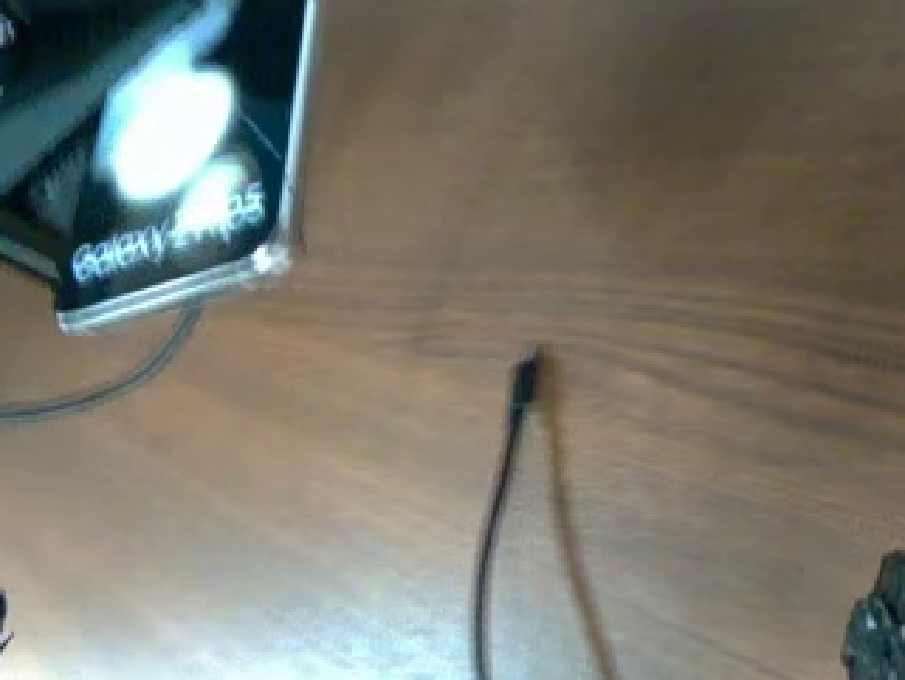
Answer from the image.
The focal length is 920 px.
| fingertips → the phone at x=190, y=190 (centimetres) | 12.7 |
